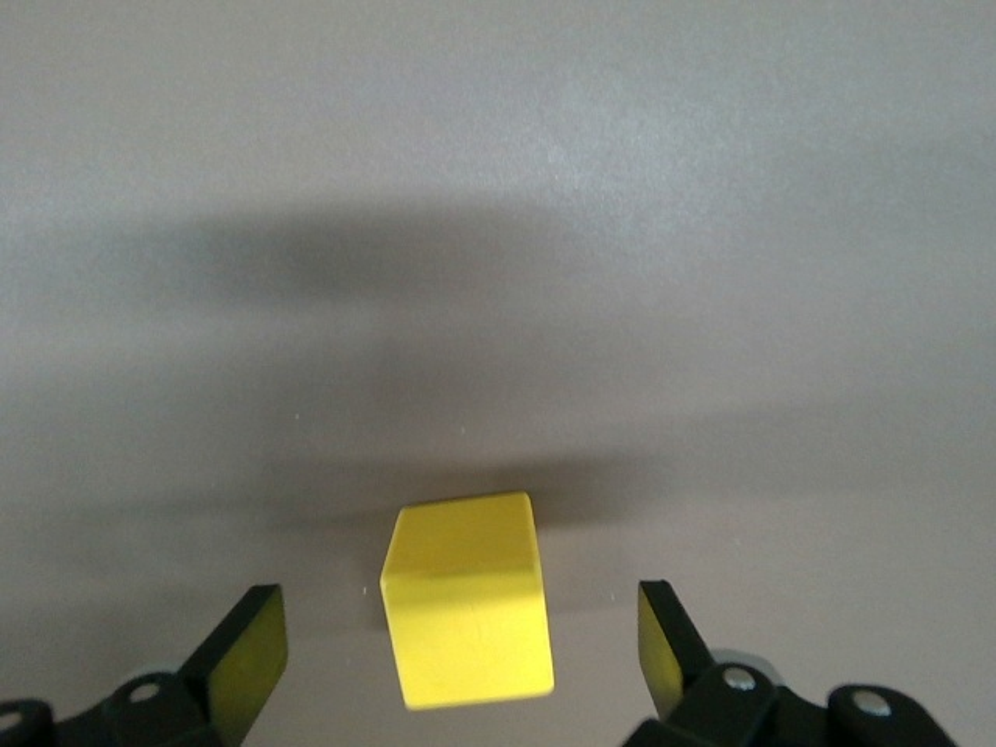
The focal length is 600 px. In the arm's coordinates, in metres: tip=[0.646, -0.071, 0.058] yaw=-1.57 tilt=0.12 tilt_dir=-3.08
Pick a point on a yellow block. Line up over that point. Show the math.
Yellow block: pixel (461, 579)
Spot straight below the gripper: (466, 541)
Gap right in the image ≈ -0.001 m
Gap up in the image ≈ -0.006 m
Image right, in the arm's axes = (cos(yaw), sin(yaw)) = (cos(-1.57), sin(-1.57)) = (0.001, -1.000)
Image up, in the arm's axes = (-sin(yaw), cos(yaw)) = (1.000, 0.001)
Move = gap right × image right + gap up × image up = -0.001 × (0.001, -1.000) + (-0.006) × (1.000, 0.001) = (-0.006, 0.001) m
Goal = tip + move = (0.646, -0.071) + (-0.006, 0.001) = (0.640, -0.070) m
Distance to move = √((-0.006)² + 0.001²) = 0.006 m
Lined up to begin with (within 0.02 m)? 0.006 < 0.02, so yes
